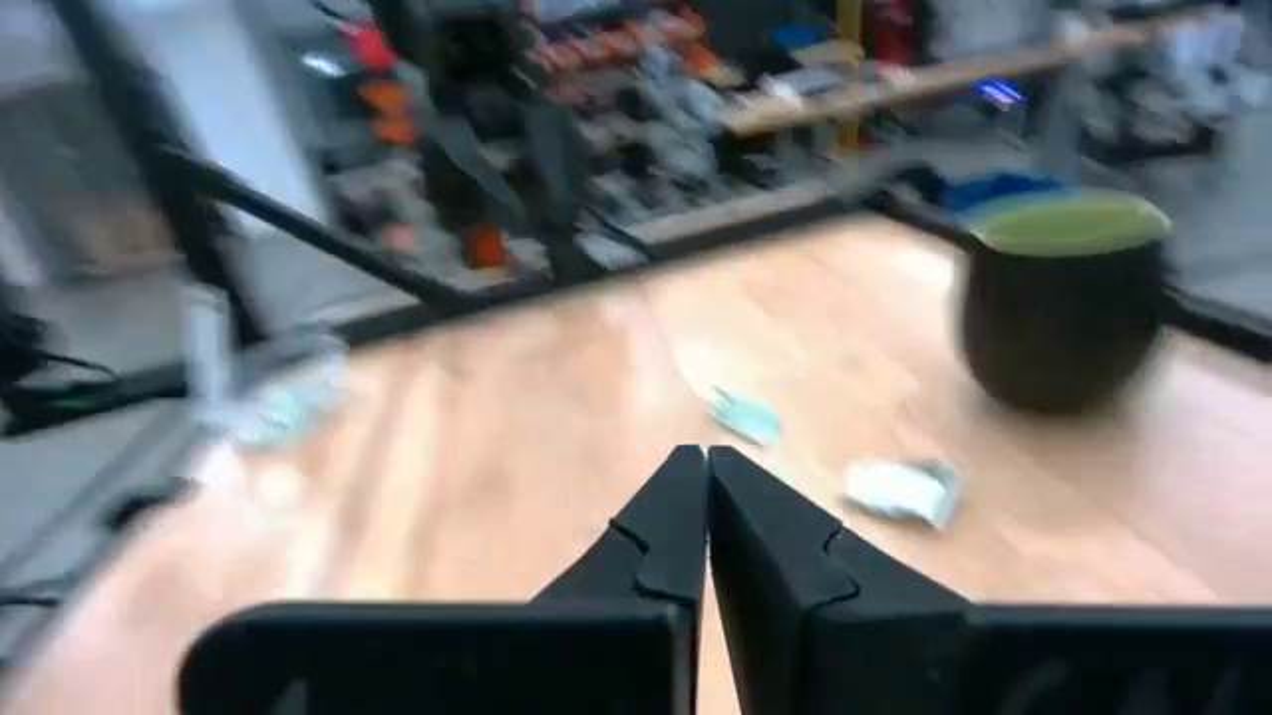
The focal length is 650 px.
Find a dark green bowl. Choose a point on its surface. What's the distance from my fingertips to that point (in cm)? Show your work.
Where the fingertips would meet: at (695, 469), depth ~ 10.9 cm
Dark green bowl: at (1066, 286), depth ~ 31.5 cm
Ahead = object depth - fingertip depth = 31.5 - 10.9 = 20.6 cm
Right of the fingertips ~ 20.3 cm
Down from the fingertips ~ -5.4 cm
Distance = sqrt(ahead**2 + right**2 + down**2) = sqrt(20.6**2 + 20.3**2 + (-5.4)**2) = 29.4 cm
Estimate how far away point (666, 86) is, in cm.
208.3
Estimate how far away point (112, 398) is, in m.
0.680
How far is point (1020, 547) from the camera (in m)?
0.291
